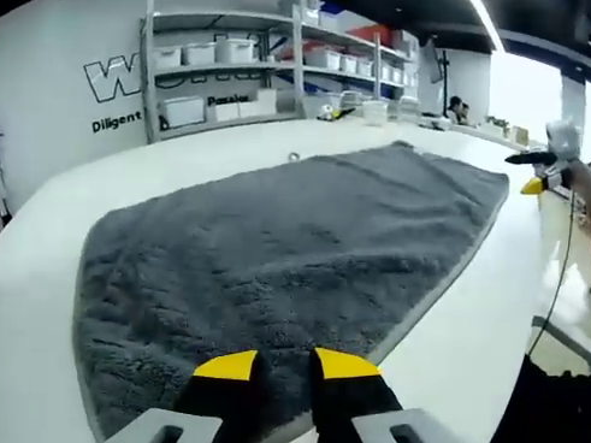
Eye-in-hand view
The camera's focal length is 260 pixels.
Operator: I need the actual distance from the grey towel at (x=291, y=241) to point (x=141, y=289), not the on-screen one.
(a) 0.03 meters (b) 0.06 meters (c) 0.25 meters (d) 0.12 meters
Robot: d
Operator: How far would I have to move to get from point (x=211, y=48) to point (x=361, y=52) in a straight line?
(a) 2.85 meters (b) 1.52 meters
Robot: a
Operator: Which lies at the greater depth: point (x=211, y=48) or the grey towel at (x=291, y=241)?
(a) the grey towel at (x=291, y=241) (b) point (x=211, y=48)
Robot: b
Operator: Could you work out the distance between point (x=445, y=113) and point (x=313, y=94)?
(a) 1.22 meters (b) 2.11 meters (c) 0.41 meters (d) 0.71 meters
Robot: b
Operator: Give me the depth of point (x=361, y=52).
(a) 3.57 meters (b) 1.69 meters
Robot: a
Operator: Kindly provide the distance between point (x=479, y=98) and point (x=427, y=200).
(a) 3.78 meters (b) 6.45 meters
Robot: b
